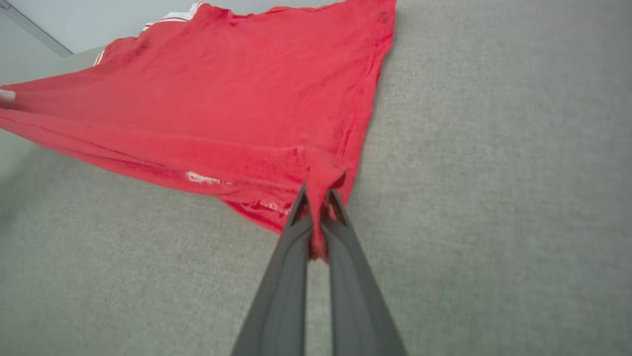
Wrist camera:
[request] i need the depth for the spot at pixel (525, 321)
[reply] About 112 millimeters.
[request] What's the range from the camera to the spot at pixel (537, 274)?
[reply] About 118 millimeters.
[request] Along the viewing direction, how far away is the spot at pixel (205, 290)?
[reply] About 155 millimeters.
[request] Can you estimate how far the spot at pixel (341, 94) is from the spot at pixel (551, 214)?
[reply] About 156 millimeters.
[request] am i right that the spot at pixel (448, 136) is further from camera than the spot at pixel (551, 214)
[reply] Yes.
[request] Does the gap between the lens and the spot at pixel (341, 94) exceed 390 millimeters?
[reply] No.
